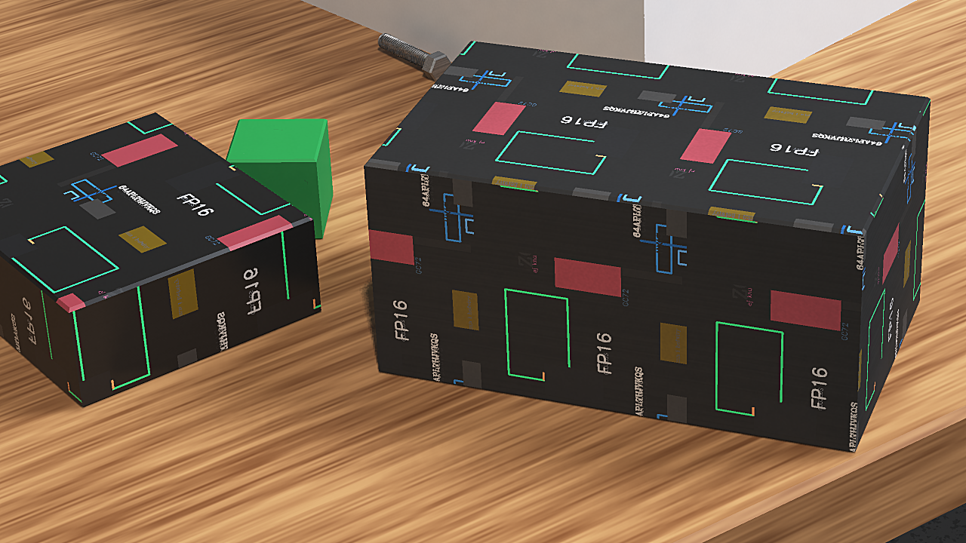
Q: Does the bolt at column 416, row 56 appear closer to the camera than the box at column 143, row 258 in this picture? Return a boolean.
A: false
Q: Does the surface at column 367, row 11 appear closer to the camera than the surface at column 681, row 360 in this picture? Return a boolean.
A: false
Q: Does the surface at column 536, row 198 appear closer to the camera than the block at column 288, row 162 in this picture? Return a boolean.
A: true
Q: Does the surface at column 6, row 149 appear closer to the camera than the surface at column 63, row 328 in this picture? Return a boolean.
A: false
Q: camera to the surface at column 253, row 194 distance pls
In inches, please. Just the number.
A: 25.9
